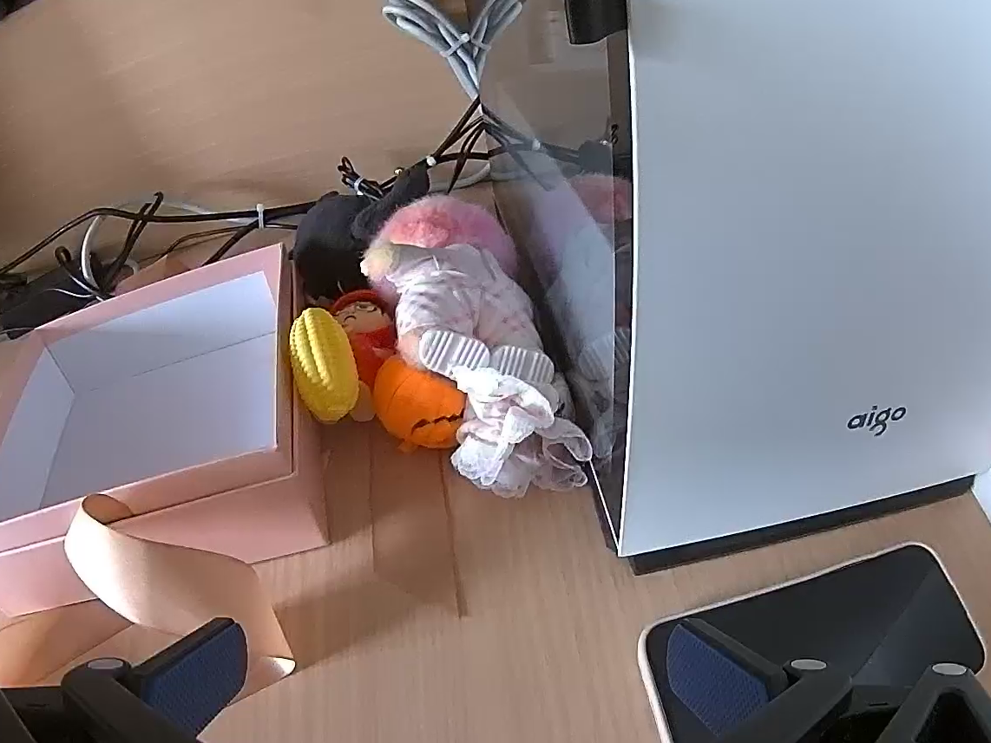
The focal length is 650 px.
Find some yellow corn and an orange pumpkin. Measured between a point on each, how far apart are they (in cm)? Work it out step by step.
Yellow corn: at (321, 368), depth ≈ 28.7 cm
Orange pumpkin: at (420, 400), depth ≈ 29.8 cm
Gap across the image ≈ 4.7 cm
Depth gap = 29.8 − 28.7 = 1.1 cm
Total distance = √(gap across the image² + depth gap²) = √(4.7² + 1.1²) = 4.8 cm
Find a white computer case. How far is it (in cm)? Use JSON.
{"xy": [836, 189], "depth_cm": 13.8}
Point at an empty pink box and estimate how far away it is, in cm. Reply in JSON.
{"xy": [237, 505], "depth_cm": 26.8}
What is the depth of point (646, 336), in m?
0.172
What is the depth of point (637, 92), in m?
0.120
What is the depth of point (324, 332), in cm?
29.9
